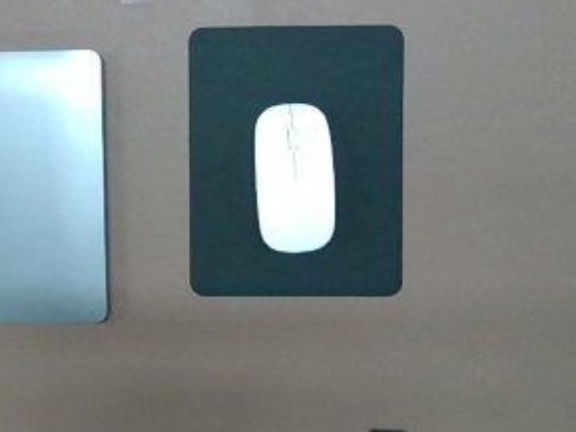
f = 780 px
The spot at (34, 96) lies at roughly 57 centimetres from the camera.
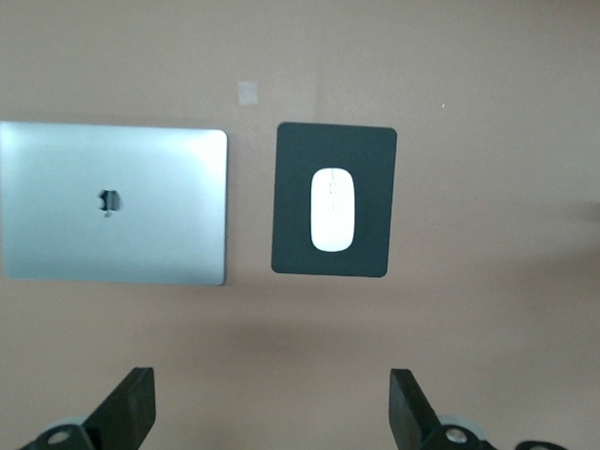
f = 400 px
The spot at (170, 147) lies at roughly 53 centimetres from the camera.
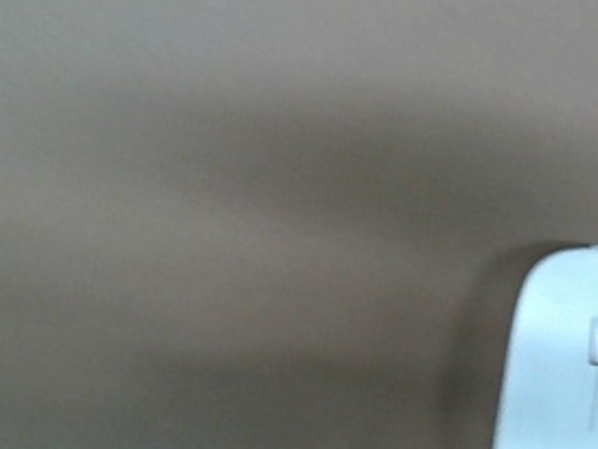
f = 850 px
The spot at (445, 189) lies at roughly 27 centimetres from the camera.
